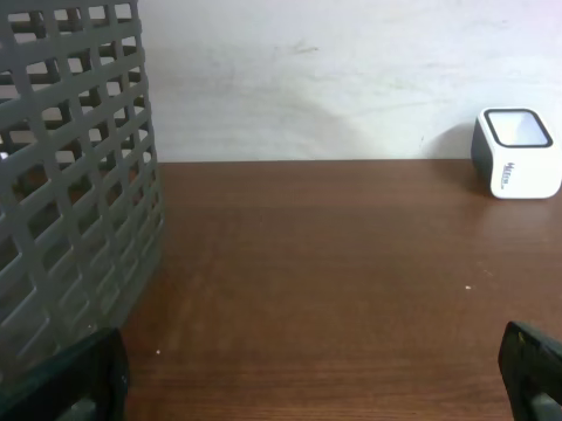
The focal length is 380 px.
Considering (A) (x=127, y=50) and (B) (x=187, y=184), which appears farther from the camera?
(B) (x=187, y=184)

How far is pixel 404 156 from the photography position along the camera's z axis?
0.611 m

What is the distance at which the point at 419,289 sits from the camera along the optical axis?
349 mm

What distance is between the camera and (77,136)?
237 millimetres

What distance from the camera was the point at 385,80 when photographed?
55.6cm

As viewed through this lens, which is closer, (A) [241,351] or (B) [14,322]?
(B) [14,322]

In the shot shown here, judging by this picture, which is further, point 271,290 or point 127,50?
point 271,290

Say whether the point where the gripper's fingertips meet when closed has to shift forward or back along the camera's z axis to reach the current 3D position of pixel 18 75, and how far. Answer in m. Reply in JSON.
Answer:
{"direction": "forward", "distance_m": 0.096}

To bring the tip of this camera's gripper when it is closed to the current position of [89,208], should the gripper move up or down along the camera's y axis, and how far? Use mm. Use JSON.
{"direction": "up", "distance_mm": 35}

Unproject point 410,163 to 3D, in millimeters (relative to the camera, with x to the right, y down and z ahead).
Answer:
(209, -76, 595)

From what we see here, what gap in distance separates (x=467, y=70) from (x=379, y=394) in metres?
0.477

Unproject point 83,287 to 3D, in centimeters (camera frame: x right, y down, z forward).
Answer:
(-12.8, 5.0, 26.0)

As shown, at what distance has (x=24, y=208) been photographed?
0.646 feet

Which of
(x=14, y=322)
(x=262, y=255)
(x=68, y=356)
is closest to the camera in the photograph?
(x=68, y=356)

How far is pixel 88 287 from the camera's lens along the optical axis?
26.7 cm

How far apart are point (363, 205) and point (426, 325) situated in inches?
8.26

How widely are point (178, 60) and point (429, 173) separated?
41.4 cm

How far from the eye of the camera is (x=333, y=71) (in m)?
0.561

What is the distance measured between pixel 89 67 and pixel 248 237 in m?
0.246

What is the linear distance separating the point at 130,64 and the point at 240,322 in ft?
0.742

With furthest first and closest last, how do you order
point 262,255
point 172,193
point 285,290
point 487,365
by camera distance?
point 172,193 > point 262,255 > point 285,290 > point 487,365

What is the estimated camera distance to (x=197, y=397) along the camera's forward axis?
0.278 m

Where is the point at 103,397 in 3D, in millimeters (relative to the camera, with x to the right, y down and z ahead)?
(-40, 42, 90)

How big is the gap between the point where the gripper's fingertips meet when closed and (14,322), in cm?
17.6

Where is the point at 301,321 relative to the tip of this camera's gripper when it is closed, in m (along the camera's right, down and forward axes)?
(0.010, 0.062, 0.236)

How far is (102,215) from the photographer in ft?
0.899

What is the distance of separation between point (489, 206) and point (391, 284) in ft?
0.684
